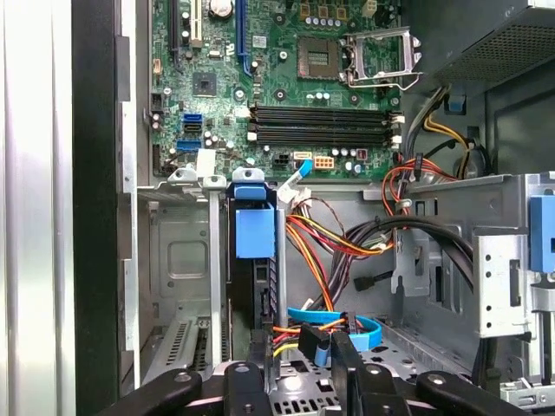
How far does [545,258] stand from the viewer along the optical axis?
7.80 inches

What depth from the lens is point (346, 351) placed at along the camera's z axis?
127mm

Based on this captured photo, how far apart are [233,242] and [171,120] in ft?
0.585

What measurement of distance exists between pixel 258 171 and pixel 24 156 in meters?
0.258

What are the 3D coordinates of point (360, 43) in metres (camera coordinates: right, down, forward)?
(0.082, -0.166, 0.336)

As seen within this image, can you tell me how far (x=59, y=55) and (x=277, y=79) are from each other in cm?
20.5

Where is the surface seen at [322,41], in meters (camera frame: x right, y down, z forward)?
(0.044, -0.169, 0.335)

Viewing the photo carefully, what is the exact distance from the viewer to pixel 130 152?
0.542ft

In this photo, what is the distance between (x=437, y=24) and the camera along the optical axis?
29.8 cm

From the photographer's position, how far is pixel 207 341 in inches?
10.57

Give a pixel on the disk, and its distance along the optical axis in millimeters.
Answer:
[255, 233], 184 millimeters

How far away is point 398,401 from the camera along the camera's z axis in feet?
0.287

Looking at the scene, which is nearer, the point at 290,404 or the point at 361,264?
the point at 290,404

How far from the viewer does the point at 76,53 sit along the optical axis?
156mm

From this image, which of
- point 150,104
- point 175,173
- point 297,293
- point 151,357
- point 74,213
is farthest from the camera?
point 297,293

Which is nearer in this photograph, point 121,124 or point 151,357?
point 121,124

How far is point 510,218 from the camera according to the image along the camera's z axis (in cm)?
21.7

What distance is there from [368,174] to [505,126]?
15.3 centimetres
